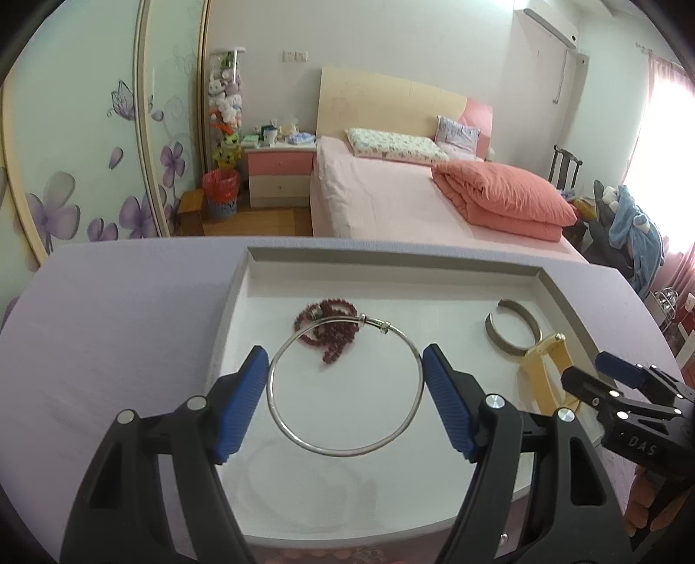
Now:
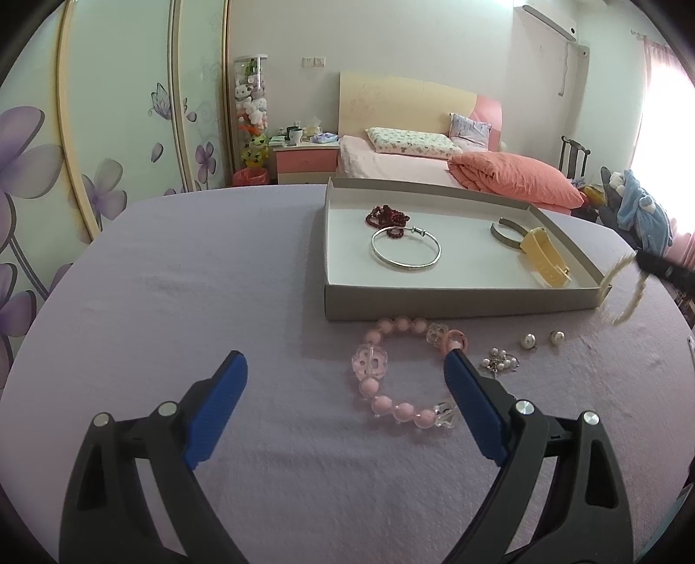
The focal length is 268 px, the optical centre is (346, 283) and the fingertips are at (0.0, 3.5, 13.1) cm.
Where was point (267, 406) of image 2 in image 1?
out of view
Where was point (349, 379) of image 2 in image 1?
out of view
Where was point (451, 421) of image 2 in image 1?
out of view
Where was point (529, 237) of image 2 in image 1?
[537, 353]
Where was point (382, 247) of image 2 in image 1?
[311, 395]
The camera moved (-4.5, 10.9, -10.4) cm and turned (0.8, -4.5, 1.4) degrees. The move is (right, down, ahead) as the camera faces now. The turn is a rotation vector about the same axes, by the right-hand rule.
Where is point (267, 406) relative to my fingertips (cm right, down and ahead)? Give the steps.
Same point in image 1: out of view, so can't triangulate
Depth by eye ≈ 14.2 cm
Right of the camera ≈ -4.7 cm
Down from the camera ≈ 7.3 cm
Offset = (right, down, depth) − fingertips = (-4.7, 7.3, 14.2) − (0.0, 3.5, 13.1) = (-4.7, 3.8, 1.1) cm
Between the fingers? no
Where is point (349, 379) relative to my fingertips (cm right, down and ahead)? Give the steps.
Same point in image 1: out of view, so can't triangulate
Depth by eye ≈ 16.1 cm
Right of the camera ≈ 0.2 cm
Down from the camera ≈ 6.1 cm
Offset = (right, down, depth) − fingertips = (0.2, 6.1, 16.1) − (0.0, 3.5, 13.1) = (0.2, 2.6, 3.0) cm
Between the fingers? no
